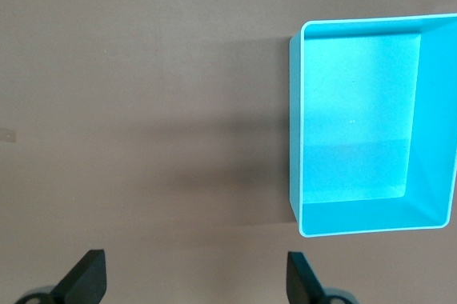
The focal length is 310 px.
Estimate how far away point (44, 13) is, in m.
0.488
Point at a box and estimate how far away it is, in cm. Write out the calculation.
Location: (434, 126)
Edge pixels: (381, 18), (381, 230)
Span in pixels = 230 - 18 = 212 px
Physical span ≈ 31.5 cm
Distance from the camera = focal length · physical span / span in pixels = 310 · 31.5 / 212 = 46.1 cm
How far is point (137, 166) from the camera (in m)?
0.552
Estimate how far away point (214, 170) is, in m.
0.557
